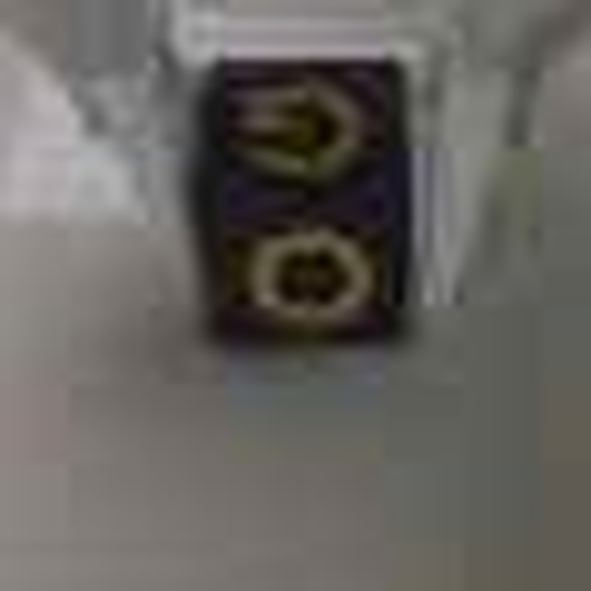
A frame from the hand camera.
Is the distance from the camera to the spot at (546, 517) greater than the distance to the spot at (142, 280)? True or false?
false
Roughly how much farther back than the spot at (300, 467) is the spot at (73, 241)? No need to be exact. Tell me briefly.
Roughly 3 centimeters farther from the camera.
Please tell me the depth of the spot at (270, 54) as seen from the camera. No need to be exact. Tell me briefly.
Depth: 23 centimeters.
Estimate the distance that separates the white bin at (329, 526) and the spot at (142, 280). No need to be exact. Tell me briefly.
Straight line: 6 centimeters.
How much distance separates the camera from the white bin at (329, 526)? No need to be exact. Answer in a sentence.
Its depth is about 16 centimeters.
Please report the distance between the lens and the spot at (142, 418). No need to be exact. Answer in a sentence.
I'd estimate 17 centimeters.
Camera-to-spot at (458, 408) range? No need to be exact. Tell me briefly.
About 17 centimeters.
